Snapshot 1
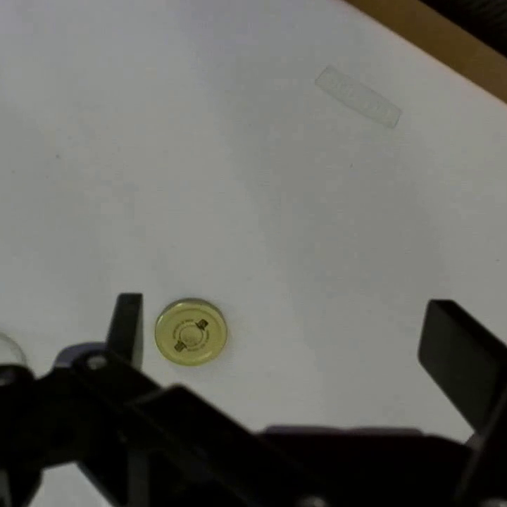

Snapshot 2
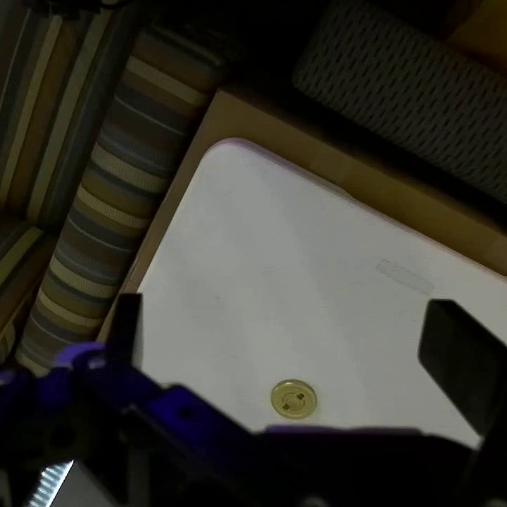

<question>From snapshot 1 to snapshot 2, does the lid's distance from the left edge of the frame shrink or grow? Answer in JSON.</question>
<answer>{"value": "grow"}</answer>
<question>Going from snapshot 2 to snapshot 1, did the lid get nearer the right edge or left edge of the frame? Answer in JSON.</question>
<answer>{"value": "left edge"}</answer>
